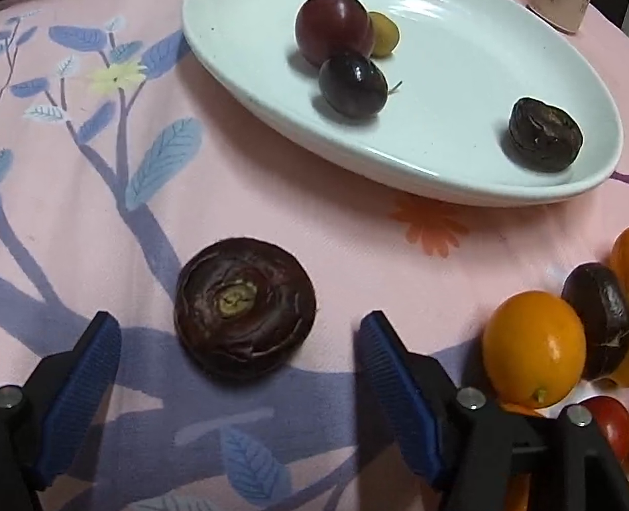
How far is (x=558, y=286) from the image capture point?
151 millimetres

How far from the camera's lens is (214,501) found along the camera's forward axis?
0.096 meters

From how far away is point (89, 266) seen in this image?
0.412 feet

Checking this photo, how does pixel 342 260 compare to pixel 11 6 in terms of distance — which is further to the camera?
pixel 11 6

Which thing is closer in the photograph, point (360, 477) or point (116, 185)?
point (360, 477)

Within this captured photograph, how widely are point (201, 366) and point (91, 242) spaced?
0.203 feet

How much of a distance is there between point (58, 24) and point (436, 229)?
261 mm

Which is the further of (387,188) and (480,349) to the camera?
(387,188)

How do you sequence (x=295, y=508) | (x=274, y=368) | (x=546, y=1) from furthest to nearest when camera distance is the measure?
1. (x=546, y=1)
2. (x=274, y=368)
3. (x=295, y=508)

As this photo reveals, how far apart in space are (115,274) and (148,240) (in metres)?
0.016

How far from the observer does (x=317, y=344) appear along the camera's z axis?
0.412ft

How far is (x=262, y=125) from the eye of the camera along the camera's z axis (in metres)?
0.168

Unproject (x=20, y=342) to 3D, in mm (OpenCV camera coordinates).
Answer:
(-95, 32, 107)

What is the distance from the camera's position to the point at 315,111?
0.572ft

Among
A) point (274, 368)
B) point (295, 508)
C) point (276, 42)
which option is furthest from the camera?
point (276, 42)

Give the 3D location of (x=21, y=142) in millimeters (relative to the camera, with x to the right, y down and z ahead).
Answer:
(-135, -51, 148)

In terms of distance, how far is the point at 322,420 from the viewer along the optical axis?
0.113 meters

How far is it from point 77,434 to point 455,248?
0.457 feet

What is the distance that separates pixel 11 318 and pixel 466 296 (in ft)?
0.529

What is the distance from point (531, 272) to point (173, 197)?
0.146 metres

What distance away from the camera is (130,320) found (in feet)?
0.385

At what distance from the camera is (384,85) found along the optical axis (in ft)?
0.543

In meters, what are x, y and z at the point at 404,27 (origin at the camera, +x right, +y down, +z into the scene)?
(0.066, -0.148, 0.238)
